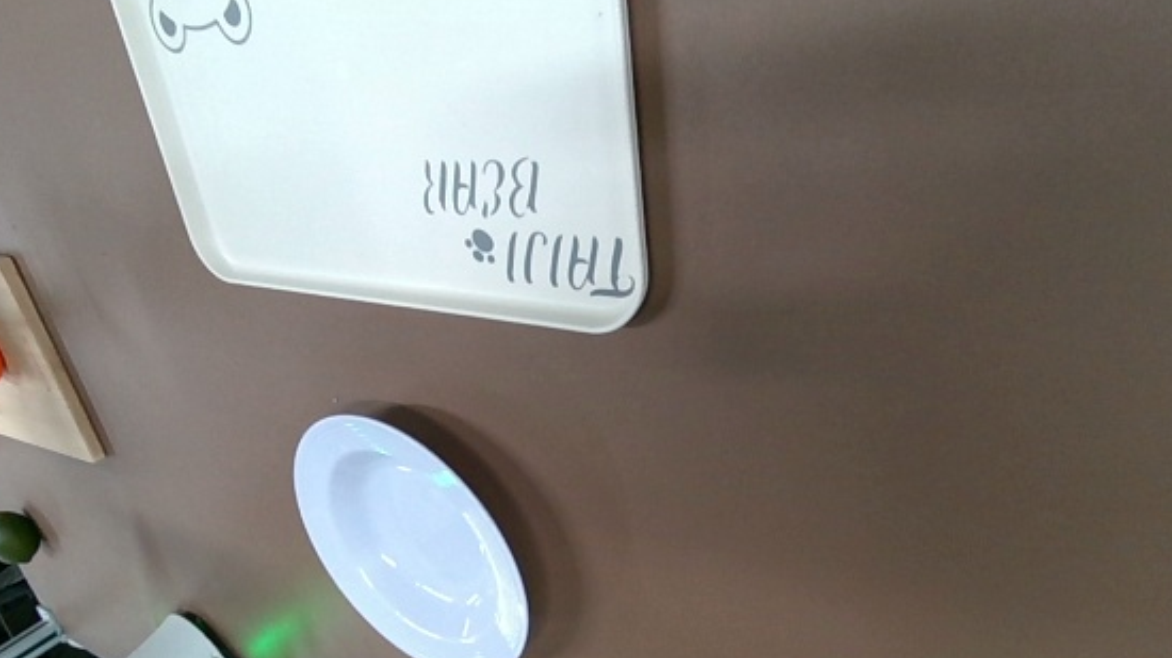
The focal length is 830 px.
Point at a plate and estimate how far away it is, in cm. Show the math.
Pixel: (410, 548)
Edge pixels: (303, 439), (521, 657)
Size in pixels = √((521 − 303)² + (657 − 439)²) = 308 px
Real size ≈ 21.8 cm
Depth = focal length × real size ÷ size in pixels = 830 × 21.8 ÷ 308 = 58.7 cm
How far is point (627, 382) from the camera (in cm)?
43.7
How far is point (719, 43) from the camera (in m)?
0.331
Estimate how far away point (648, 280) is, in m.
0.401
